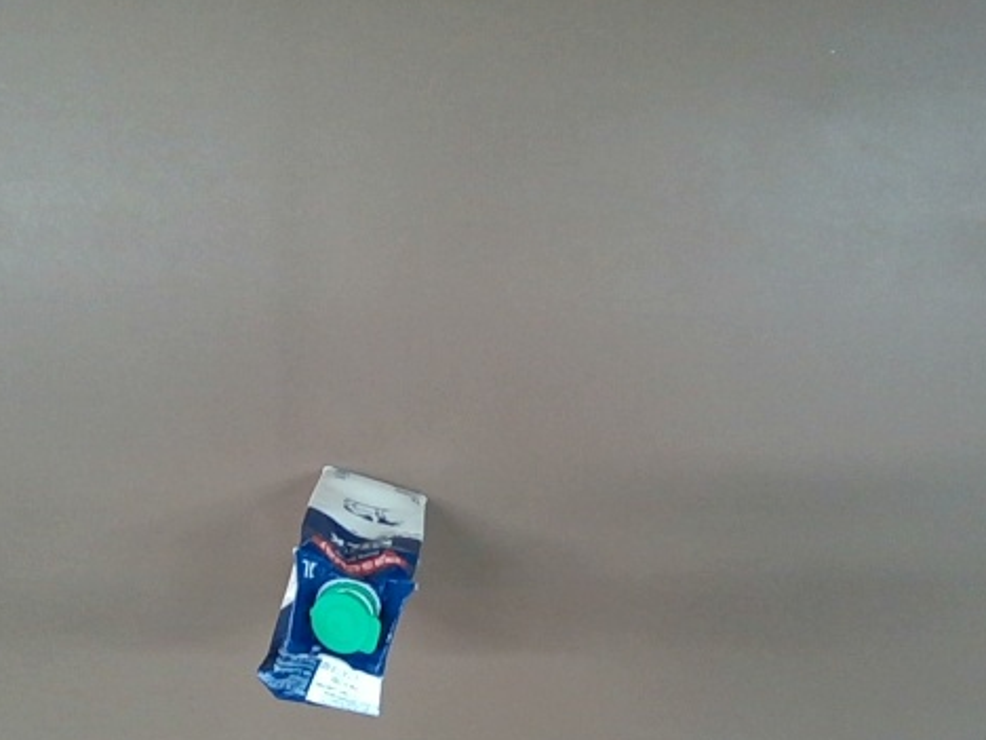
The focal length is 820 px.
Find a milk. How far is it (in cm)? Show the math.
Position in the image: (344, 591)
Opposite edges: (290, 577), (401, 609)
Span in pixels = sqrt((401 - 290)^2 + (609 - 577)^2) = 116 px
Actual span: about 5.6 cm
Distance = focal length * actual span / span in pixels = 820 * 5.6 / 116 = 39.6 cm
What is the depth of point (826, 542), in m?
0.583
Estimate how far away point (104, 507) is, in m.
0.573
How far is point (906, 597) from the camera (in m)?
0.592
